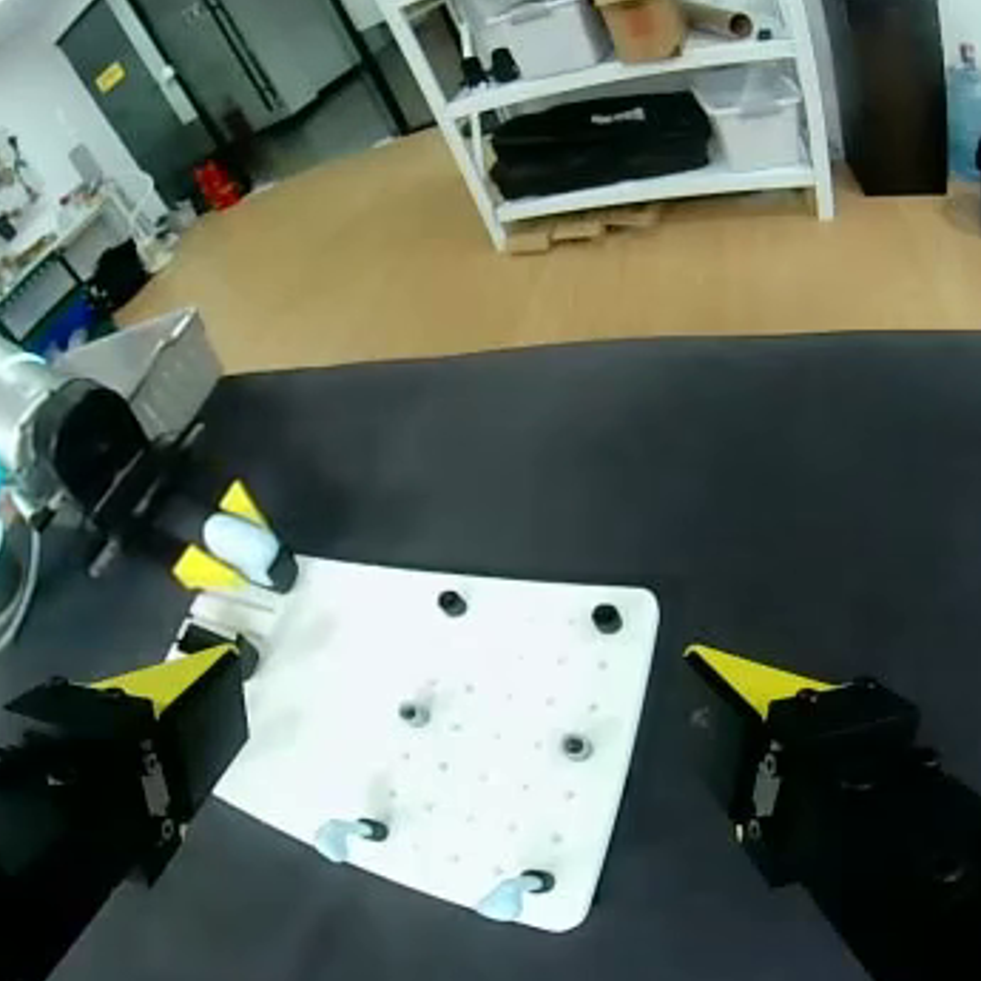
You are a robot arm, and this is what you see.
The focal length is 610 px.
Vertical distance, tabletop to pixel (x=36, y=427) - 16.1 cm
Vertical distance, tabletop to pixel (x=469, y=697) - 0.0 cm
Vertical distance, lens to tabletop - 26.0 cm
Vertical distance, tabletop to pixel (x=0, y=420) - 17.5 cm
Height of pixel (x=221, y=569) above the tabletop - 4.3 cm
